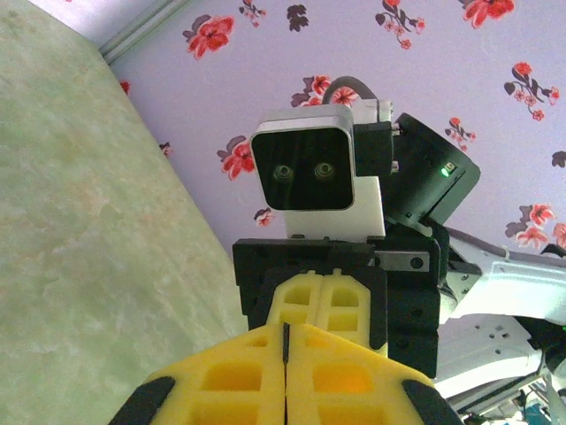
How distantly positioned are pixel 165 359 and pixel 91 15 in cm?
67.4

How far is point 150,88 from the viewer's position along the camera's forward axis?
0.777m

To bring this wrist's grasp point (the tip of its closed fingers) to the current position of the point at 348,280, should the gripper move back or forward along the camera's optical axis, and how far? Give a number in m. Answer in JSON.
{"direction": "forward", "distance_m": 0.046}

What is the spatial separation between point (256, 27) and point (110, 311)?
64.7 centimetres

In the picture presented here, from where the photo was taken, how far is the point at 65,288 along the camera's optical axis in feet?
1.012

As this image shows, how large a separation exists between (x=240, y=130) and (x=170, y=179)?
18.7 centimetres

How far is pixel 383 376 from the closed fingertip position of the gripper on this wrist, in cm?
3.6

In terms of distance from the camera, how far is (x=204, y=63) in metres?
0.759

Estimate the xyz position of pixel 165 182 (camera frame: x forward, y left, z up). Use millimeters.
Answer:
(643, 217, 54)

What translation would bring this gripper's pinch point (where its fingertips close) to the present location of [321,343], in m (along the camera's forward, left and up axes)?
(-0.016, -0.008, 0.000)

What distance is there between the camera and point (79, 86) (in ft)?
1.843

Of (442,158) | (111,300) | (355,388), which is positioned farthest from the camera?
(111,300)

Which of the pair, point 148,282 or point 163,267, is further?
point 163,267

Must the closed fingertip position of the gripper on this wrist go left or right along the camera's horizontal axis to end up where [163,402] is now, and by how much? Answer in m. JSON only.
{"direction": "left", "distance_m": 0.021}

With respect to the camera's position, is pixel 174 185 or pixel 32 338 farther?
pixel 174 185

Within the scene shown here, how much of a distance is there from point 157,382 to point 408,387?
0.045 meters

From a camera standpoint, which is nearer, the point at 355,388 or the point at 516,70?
the point at 355,388

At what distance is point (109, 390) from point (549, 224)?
793mm

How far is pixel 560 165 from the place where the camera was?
0.676 meters

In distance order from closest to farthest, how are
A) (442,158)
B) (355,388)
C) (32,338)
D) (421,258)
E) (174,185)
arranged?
1. (355,388)
2. (421,258)
3. (442,158)
4. (32,338)
5. (174,185)

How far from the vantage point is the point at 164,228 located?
21.11 inches

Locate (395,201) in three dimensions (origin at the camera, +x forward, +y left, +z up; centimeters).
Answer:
(24.4, -7.9, 0.8)

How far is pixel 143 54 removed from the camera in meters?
0.775

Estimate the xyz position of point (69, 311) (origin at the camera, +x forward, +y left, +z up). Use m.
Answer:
(0.298, 0.185, -0.085)

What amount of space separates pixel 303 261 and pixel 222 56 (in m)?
0.706

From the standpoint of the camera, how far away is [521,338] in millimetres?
369

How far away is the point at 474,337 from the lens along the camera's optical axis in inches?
15.03
